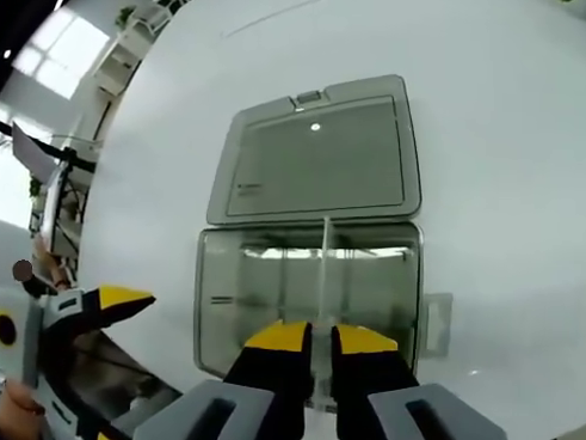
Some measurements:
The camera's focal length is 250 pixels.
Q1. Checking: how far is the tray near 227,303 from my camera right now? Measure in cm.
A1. around 20.8 centimetres

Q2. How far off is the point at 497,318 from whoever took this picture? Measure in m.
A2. around 0.119 metres

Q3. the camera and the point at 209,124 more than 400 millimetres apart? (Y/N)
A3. N

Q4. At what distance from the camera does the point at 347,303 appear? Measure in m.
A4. around 0.172 metres

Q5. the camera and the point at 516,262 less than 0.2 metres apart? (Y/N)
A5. Y

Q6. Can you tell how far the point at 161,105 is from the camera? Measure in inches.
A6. around 16.2 inches

